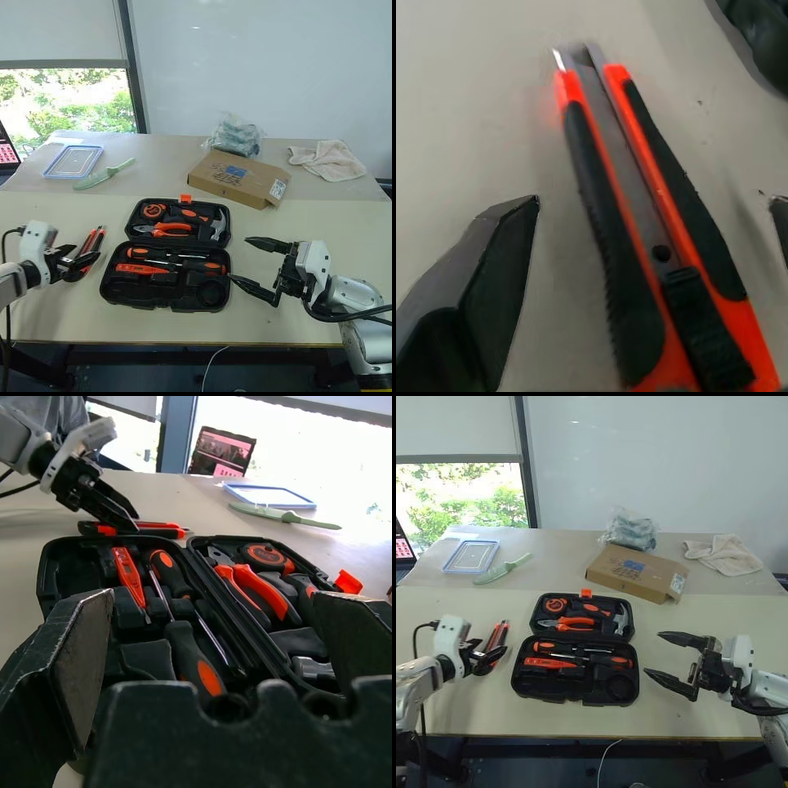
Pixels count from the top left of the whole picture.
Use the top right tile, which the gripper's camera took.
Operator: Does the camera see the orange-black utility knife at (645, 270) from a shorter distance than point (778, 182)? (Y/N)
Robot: Y
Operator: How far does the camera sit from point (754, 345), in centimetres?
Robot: 8.2 cm or so.
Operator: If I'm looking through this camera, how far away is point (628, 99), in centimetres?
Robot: 12.5 cm or so.
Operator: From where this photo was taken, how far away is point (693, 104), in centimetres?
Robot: It's roughly 14.1 cm from the lens.
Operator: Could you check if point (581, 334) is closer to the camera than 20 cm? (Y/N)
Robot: Y
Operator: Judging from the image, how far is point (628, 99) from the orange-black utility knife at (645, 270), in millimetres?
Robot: Just about 62 mm.
